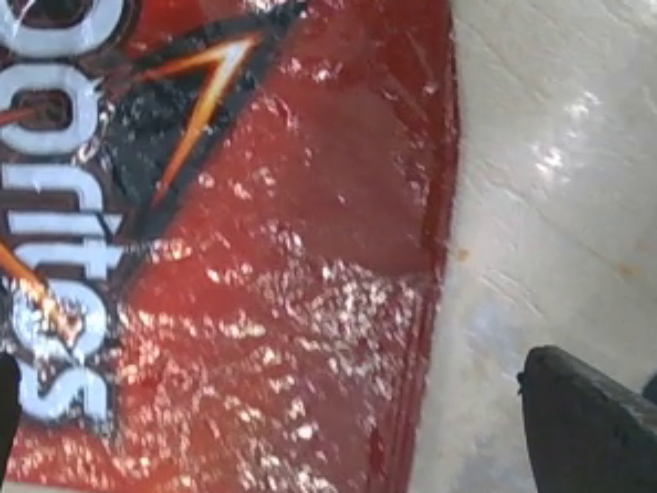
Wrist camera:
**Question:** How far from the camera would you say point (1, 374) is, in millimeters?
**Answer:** It's about 140 mm away.

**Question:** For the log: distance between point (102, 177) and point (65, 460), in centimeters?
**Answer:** I'd say 8 cm.

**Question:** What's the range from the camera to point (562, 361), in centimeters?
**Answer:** 14 cm, roughly.

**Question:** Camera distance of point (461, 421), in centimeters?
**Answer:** It's roughly 23 cm from the lens.

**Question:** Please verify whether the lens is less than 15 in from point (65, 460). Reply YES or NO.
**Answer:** YES

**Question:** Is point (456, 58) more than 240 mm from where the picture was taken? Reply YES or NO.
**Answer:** NO

